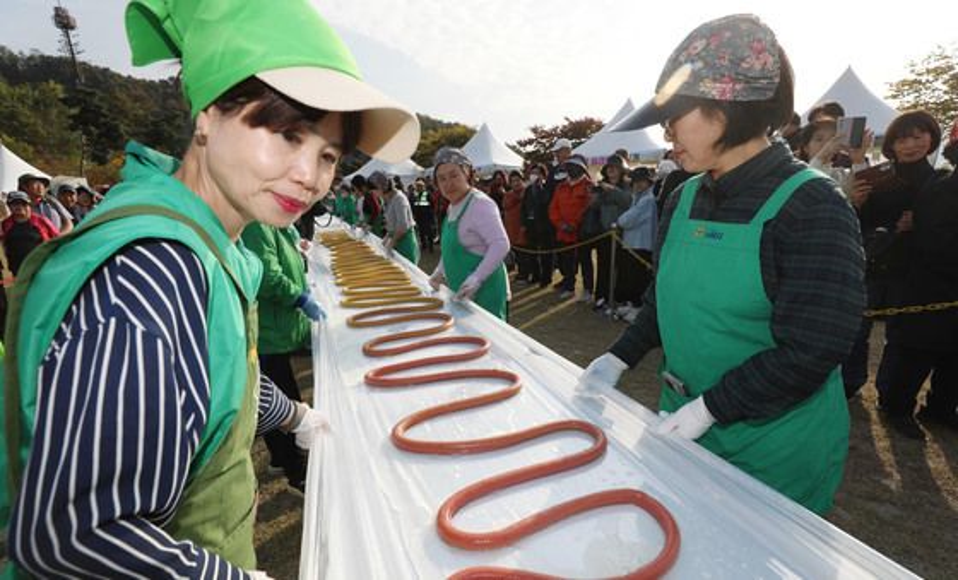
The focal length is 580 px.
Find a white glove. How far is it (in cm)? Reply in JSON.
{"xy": [688, 421], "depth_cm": 100.3}
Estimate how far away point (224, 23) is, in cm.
63.0
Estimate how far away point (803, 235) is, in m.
0.877
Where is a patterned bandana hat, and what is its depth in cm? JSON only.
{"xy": [714, 69], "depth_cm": 92.2}
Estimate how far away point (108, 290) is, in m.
0.527
